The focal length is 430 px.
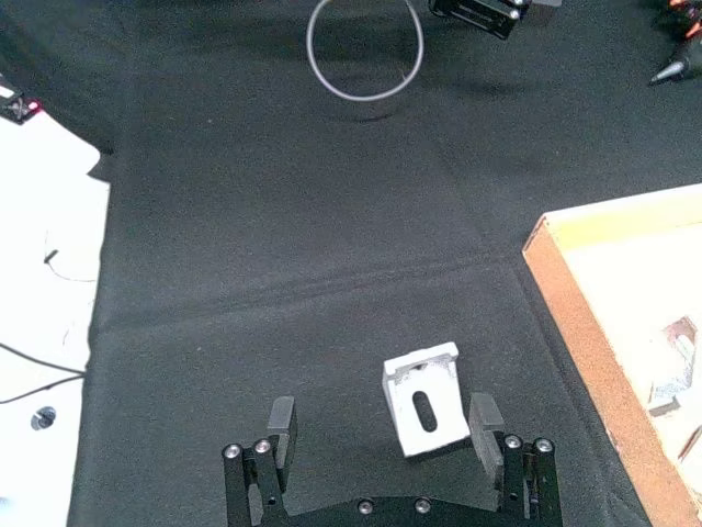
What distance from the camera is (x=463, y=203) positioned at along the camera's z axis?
297mm

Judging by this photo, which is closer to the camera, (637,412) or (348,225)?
(637,412)

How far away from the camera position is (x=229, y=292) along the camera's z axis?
0.264 meters

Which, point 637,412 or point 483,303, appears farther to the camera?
point 483,303

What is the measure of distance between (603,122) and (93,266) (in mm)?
1169

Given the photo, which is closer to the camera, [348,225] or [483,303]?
[483,303]

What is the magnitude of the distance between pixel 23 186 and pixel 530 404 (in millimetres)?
1510

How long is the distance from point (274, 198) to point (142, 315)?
0.373 feet

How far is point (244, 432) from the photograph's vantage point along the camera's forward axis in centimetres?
22.3

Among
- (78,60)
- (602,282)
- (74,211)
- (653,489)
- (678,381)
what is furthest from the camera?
(74,211)

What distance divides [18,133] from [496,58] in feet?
5.147

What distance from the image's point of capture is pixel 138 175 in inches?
12.24

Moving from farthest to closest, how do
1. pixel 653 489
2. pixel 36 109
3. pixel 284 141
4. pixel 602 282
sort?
pixel 36 109, pixel 284 141, pixel 602 282, pixel 653 489

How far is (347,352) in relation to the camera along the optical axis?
0.244 meters

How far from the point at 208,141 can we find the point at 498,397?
0.268m

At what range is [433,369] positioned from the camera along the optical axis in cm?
22.0

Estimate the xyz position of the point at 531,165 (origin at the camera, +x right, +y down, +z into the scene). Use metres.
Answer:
(0.133, -0.073, 0.316)

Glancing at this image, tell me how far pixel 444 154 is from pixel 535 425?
0.194 metres

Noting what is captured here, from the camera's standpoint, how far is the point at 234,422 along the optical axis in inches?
8.89

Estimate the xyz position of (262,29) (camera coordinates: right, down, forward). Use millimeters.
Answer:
(-81, -219, 399)

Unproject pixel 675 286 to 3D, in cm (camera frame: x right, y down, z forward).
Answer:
(20.0, 1.3, 26.3)

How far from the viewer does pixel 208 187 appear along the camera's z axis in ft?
1.002

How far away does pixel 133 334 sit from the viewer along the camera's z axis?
0.821 ft
